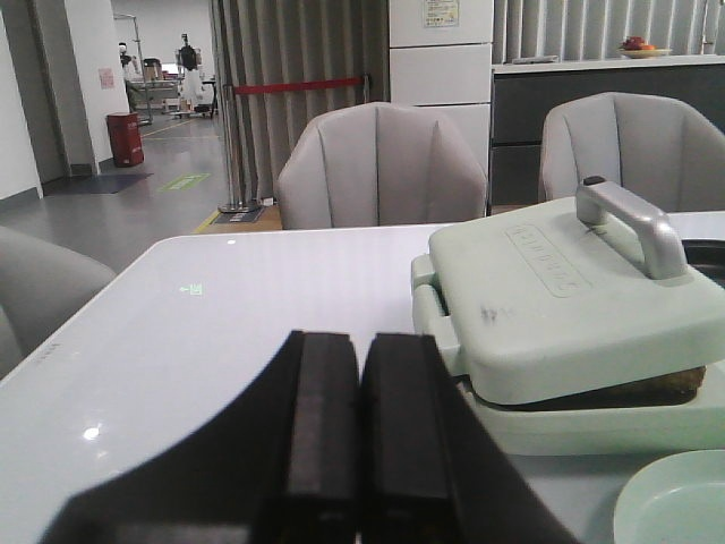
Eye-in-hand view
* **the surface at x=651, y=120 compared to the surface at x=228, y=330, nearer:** the surface at x=228, y=330
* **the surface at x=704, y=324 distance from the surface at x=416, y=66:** 310.3 cm
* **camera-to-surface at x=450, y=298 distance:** 42.7 cm
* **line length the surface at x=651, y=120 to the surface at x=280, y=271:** 105.4 cm
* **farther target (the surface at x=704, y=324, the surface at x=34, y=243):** the surface at x=34, y=243
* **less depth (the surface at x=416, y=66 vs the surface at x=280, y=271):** the surface at x=280, y=271
